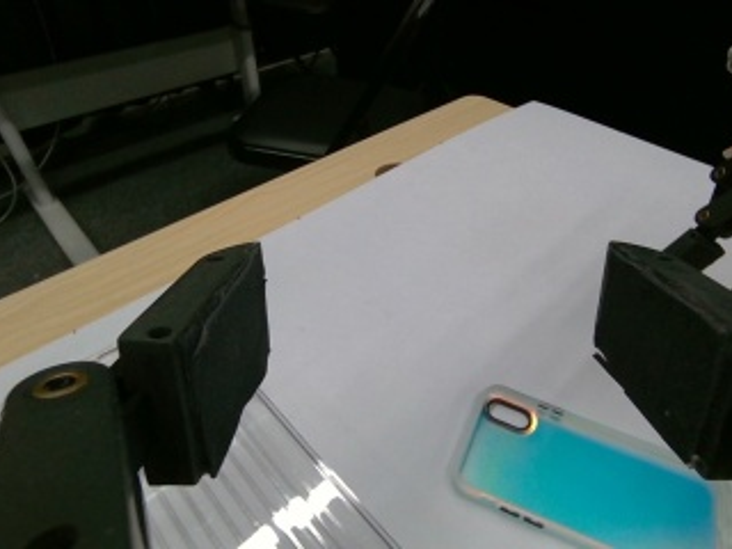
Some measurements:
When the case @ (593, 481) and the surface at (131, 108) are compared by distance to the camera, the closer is the case @ (593, 481).
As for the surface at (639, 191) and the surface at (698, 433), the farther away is the surface at (639, 191).
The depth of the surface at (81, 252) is 141cm.
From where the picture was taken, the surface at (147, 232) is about 152cm away.
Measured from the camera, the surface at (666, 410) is 8cm away.
